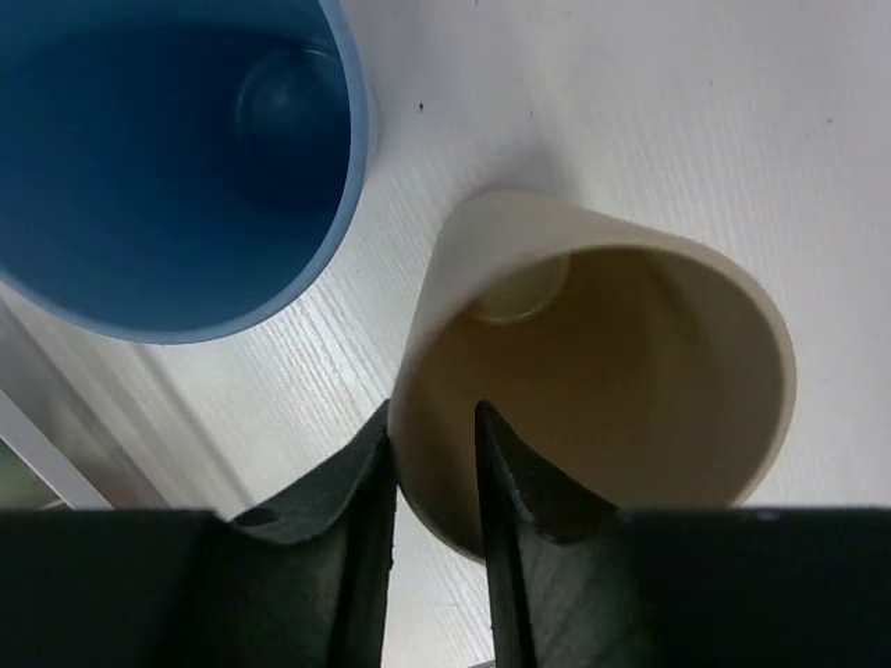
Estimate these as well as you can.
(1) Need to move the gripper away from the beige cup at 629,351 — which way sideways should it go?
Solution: left
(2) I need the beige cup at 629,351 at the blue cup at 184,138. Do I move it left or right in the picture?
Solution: left
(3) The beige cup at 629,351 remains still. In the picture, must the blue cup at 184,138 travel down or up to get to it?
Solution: down
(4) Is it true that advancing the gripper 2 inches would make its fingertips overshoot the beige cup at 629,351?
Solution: yes
